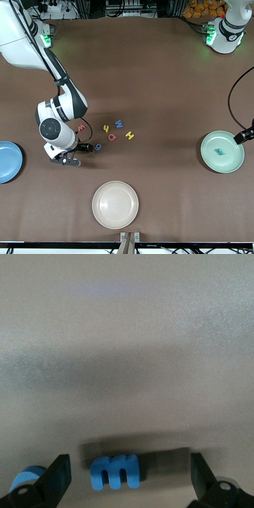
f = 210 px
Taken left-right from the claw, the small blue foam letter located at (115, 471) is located 0.4 inches left.
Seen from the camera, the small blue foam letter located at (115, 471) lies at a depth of 5.9 inches.
